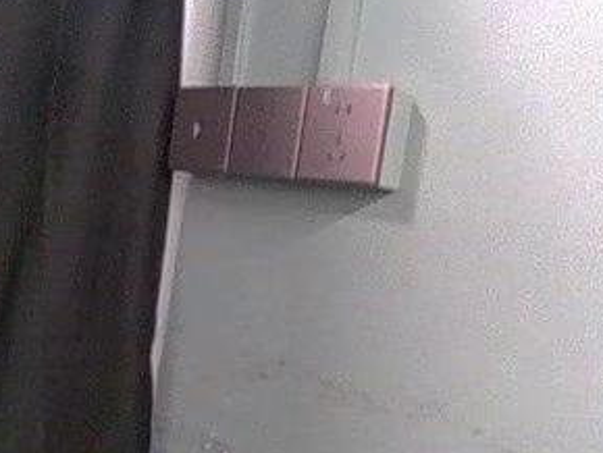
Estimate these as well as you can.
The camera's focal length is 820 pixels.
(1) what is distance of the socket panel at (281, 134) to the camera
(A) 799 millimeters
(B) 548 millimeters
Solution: (A)
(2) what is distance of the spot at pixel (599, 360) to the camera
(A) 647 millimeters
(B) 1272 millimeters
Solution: (A)
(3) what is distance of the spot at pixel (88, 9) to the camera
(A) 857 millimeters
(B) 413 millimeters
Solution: (A)
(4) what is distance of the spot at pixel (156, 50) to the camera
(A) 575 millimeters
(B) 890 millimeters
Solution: (B)
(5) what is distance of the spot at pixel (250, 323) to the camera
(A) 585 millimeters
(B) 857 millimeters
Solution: (B)
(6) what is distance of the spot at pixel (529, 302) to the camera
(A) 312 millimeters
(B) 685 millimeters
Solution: (B)
